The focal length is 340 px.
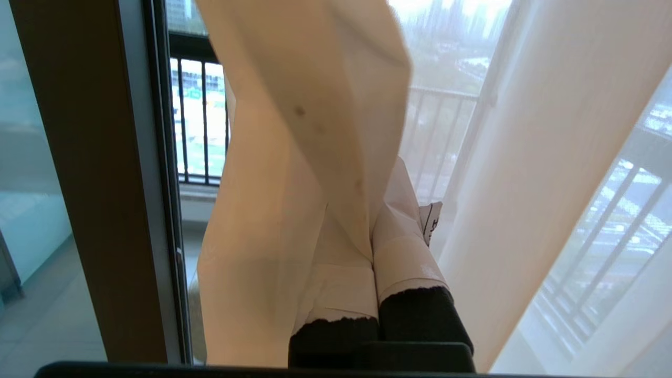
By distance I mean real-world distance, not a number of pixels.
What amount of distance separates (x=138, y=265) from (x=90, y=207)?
0.336ft

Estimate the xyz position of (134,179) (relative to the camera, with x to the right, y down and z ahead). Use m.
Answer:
(-0.245, -0.014, 0.404)

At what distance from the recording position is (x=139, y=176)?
15.90 inches

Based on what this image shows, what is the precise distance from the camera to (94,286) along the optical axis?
465mm

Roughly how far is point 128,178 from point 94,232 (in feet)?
0.303

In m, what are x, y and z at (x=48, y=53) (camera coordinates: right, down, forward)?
(-0.279, -0.133, 0.323)

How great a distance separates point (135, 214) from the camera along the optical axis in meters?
0.426

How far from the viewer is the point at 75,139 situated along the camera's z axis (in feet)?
1.209

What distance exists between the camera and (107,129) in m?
0.371

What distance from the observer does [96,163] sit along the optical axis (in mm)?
386

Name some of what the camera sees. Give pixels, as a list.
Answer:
- beige drape [314, 105]

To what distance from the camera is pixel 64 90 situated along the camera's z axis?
13.48 inches

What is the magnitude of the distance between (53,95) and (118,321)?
335mm

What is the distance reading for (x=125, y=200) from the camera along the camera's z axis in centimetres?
41.4
